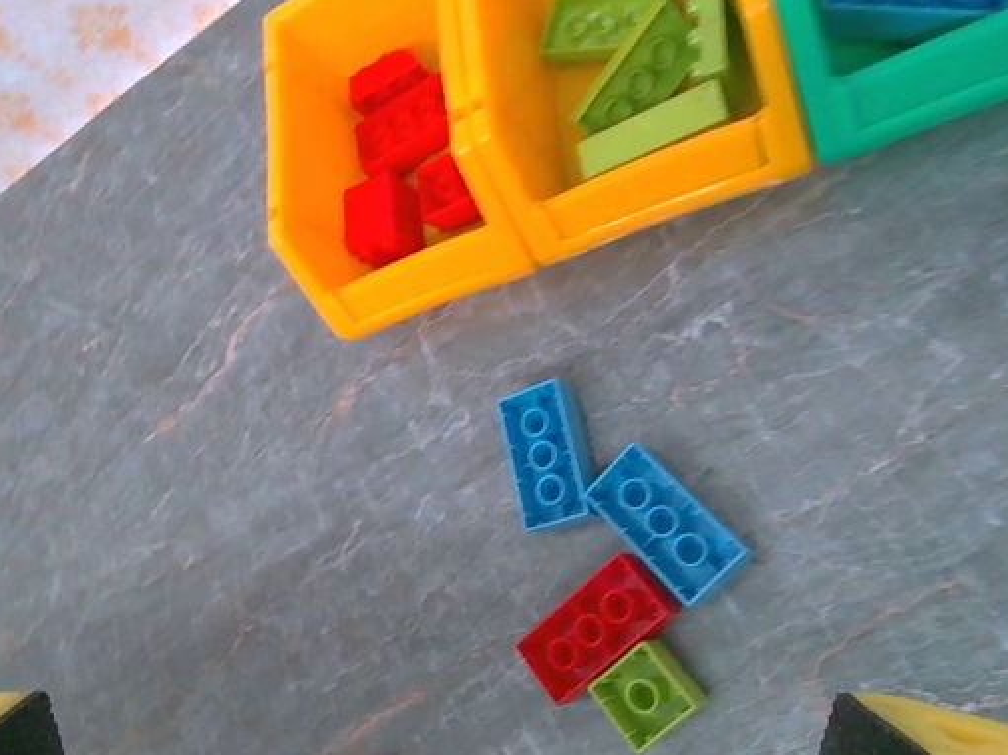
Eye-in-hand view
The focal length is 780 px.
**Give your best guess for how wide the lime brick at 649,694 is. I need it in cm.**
3.5

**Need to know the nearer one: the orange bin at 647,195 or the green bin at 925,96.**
green bin

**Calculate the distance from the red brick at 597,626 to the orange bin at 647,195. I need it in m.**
0.183

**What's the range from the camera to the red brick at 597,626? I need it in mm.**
328

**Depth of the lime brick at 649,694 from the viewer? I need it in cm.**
31.5

